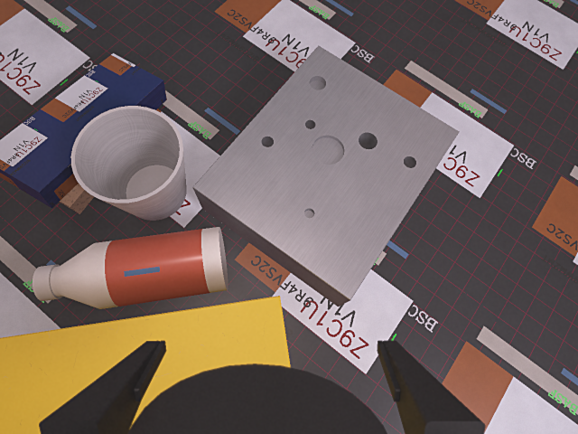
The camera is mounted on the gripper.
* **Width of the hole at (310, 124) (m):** 0.01 meters
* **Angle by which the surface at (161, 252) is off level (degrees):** 11°
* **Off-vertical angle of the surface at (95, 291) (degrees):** 51°
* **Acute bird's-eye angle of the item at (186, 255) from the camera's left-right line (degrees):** 9°
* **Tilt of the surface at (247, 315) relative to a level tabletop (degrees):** 0°
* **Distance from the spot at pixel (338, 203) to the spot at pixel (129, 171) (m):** 0.21 meters
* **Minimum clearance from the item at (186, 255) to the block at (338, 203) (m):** 0.01 meters
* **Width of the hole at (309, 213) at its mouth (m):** 0.01 meters
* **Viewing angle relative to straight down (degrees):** 19°
